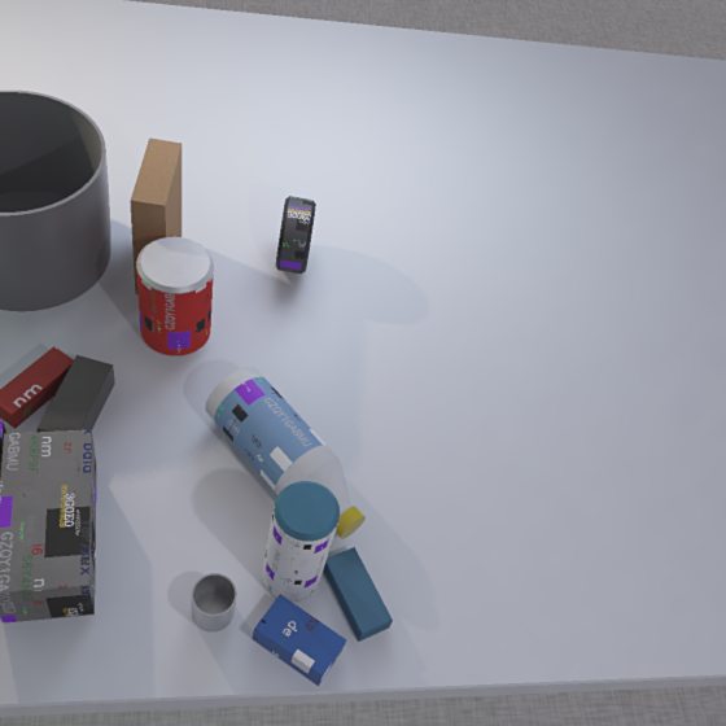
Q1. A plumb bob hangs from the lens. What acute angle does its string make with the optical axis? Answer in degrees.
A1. 38 deg.

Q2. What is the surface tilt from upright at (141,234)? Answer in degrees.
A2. 0 deg.

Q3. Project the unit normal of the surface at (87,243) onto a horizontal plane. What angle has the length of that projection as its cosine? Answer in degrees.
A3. 1 deg.

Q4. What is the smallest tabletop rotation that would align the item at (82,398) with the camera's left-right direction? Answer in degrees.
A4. 78 deg.

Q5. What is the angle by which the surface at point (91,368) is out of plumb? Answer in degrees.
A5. 90 deg.

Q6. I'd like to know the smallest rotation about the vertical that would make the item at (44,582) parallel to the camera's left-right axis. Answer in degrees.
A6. 81 deg.

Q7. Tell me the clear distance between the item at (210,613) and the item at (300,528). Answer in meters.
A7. 0.03 m.

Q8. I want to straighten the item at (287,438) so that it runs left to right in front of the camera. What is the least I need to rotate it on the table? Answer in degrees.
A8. 49 deg.

